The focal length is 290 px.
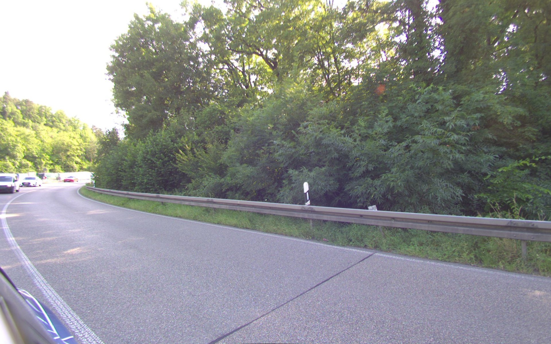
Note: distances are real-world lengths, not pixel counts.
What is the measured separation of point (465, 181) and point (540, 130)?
485 cm

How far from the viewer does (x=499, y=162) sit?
839 centimetres

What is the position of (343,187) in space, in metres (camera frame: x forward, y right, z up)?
(7.86, 2.00, -0.43)

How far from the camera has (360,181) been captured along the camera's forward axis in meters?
7.00

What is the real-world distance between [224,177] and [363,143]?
30.9ft

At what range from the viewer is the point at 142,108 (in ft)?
82.2

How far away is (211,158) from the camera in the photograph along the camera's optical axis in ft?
49.7

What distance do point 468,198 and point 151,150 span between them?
15894 mm

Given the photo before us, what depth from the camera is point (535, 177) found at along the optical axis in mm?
8006

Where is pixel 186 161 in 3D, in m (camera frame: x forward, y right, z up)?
(15.57, -4.59, 0.48)

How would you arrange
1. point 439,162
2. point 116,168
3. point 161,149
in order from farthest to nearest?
point 116,168
point 161,149
point 439,162

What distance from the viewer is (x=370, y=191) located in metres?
6.67

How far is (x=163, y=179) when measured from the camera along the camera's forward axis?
17.1 m

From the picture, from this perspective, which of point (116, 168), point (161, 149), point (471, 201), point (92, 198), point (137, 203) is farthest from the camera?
point (116, 168)

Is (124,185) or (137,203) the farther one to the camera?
(124,185)

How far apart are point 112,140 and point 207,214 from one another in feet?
82.5

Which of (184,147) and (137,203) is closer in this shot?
(137,203)

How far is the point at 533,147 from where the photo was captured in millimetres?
8674

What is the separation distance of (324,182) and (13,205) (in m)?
17.6

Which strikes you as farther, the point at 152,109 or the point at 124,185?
the point at 152,109

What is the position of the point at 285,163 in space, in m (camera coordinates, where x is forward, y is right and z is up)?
(9.29, 0.46, 0.24)

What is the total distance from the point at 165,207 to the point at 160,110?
17.2 meters

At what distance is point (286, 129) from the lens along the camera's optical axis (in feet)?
34.9
